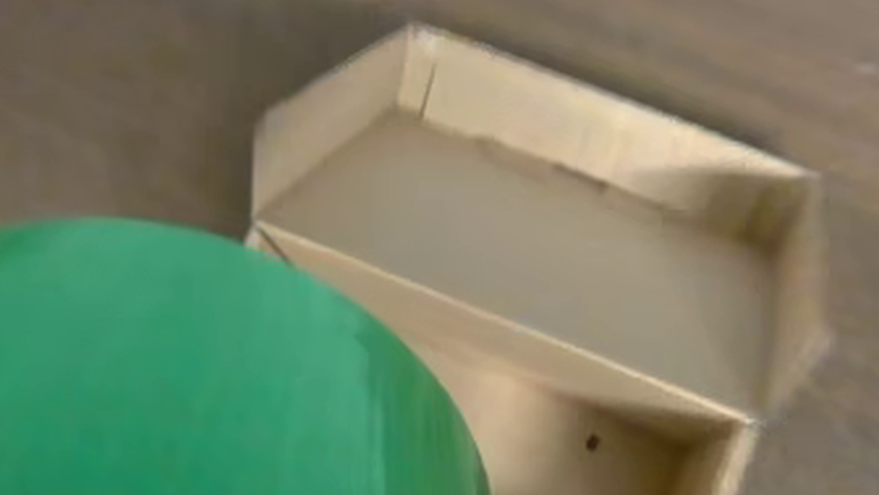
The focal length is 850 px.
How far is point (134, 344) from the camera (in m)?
0.069
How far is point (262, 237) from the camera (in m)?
0.312
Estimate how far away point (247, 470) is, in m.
0.063
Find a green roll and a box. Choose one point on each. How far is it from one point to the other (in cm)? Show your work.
Green roll: pixel (90, 446), depth ≈ 5.9 cm
Box: pixel (579, 242), depth ≈ 36.2 cm
Offset across the image ≈ 8.3 cm
Depth offset = 36.2 - 5.9 = 30.3 cm
Total distance = √(offset across the image² + depth offset²) = √(8.3² + 30.3²) = 31.4 cm
